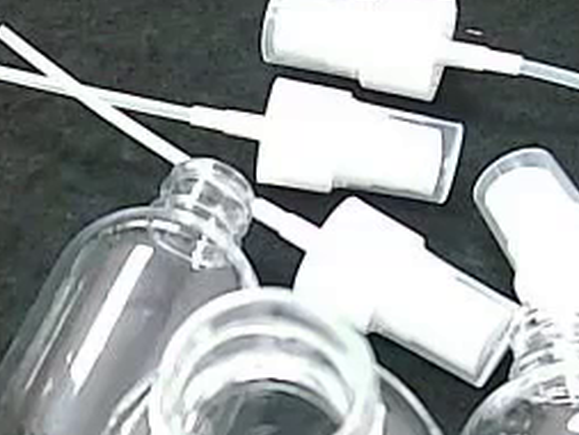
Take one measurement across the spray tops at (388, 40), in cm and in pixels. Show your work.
Actual size ≈ 5.9 cm
Edges: (264, 23), (522, 60)
Apparent size = √((522 − 264)² + (60 − 23)²) = 261 px
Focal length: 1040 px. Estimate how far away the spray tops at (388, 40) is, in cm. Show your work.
Depth = focal length × actual size / apparent size = 1040 × 5.9 / 261 = 23.5 cm
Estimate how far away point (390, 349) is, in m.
0.21
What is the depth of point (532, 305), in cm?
19.6
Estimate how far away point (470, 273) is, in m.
0.22
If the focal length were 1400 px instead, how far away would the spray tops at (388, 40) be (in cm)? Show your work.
Depth = focal length × actual size / apparent size = 1400 × 5.9 / 261 = 31.6 cm
